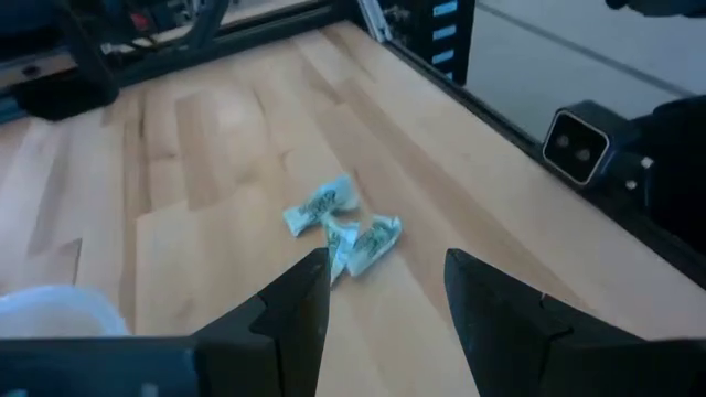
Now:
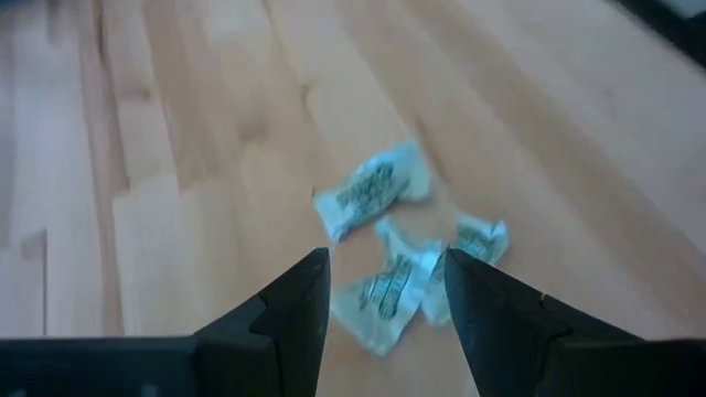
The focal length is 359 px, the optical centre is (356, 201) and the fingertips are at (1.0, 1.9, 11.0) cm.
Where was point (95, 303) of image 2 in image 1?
[115, 281]
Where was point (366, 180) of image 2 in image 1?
[318, 200]
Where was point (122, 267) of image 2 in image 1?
[140, 258]
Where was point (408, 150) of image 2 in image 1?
[345, 180]
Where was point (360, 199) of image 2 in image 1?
[312, 210]
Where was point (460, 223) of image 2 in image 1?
[374, 220]
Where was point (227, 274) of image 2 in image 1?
[219, 260]
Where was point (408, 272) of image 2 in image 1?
[338, 244]
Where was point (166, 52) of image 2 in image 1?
[189, 134]
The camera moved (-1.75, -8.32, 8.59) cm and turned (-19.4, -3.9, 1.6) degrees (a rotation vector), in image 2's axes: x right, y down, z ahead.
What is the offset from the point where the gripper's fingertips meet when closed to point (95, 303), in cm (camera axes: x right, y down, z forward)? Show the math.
Same point in image 1: (115, 281)
Lens distortion: small
Corrected for the turn = (115, 281) rotated by (19.4, 3.9, -1.6) degrees = (154, 163)
Shift in y = 163 - 303 = -140 px
Pixels from centre = 163 - 201 = -38 px
Depth = (focal length * move down - pixels from centre * move ahead) / shift = (359 * (-8.32) - (-38) * 8.59) / (-140) = (-2986.88 - (-326.42)) / (-140) = -2660.46 / (-140) = 19.0 cm
Right of the camera: about -14.0 cm
Down from the camera: about 5.5 cm
Offset = (right, down, depth) - fingertips = (-14.0, 5.5, 19.0) - (1.0, 1.9, 11.0) = (-15.0, 3.6, 8.0) cm
Would the fingertips close on that exact spot? no
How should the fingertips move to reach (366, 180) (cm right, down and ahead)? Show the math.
Same point in image 1: (318, 200)
Lens distortion: small
Corrected for the turn = (318, 200) rotated by (19.4, 3.9, -1.6) degrees = (339, 75)
Shift in y = 75 - 180 = -105 px
Pixels from centre = 75 - 201 = -126 px
Depth = (focal length * move down - pixels from centre * move ahead) / shift = (359 * (-8.32) - (-126) * 8.59) / (-105) = (-2986.88 - (-1082.34)) / (-105) = -1904.54 / (-105) = 18.1 cm
Right of the camera = (x - centre x) * depth / focal length = (366 - 356) * 18.1 / 359 = 0.5 cm
Down from the camera = (y - centre y) * depth / focal length = (180 - 201) * 18.1 / 359 = -1.1 cm
Offset = (right, down, depth) - fingertips = (0.5, -1.1, 18.1) - (1.0, 1.9, 11.0) = (-0.5, -3.0, 7.1) cm
Would the fingertips close on that exact spot? no
